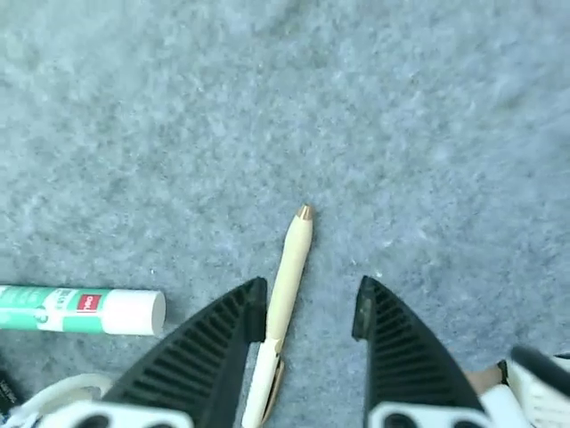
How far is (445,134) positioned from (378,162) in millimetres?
28

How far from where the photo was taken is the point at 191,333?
0.328ft

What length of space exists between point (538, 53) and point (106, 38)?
0.158 metres

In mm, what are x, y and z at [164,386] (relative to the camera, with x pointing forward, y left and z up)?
(83, 27, -35)

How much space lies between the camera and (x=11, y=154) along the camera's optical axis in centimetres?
16.5

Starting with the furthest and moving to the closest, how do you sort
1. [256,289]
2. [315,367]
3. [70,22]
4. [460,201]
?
[315,367] → [460,201] → [70,22] → [256,289]

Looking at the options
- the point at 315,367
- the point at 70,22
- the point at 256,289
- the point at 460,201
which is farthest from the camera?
the point at 315,367

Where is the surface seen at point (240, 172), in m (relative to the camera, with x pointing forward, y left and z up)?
(0.167, 0.022, 0.018)

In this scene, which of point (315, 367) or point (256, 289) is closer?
point (256, 289)

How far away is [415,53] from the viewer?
0.148 m

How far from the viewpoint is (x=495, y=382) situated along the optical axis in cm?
19.6

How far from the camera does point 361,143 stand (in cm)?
16.1

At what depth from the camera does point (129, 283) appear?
19.0 cm

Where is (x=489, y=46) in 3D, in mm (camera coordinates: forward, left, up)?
(146, -71, 61)

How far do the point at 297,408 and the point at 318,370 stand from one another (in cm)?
3.0

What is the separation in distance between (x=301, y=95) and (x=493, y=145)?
0.079 metres

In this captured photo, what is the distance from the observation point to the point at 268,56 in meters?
0.149

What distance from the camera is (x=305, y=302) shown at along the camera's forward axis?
193 mm

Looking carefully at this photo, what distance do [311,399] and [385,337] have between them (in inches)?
5.47

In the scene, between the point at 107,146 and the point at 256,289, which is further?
the point at 107,146

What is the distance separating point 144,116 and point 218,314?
0.296 ft

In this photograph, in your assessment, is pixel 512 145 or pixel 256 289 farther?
pixel 512 145

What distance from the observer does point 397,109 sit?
0.512 feet
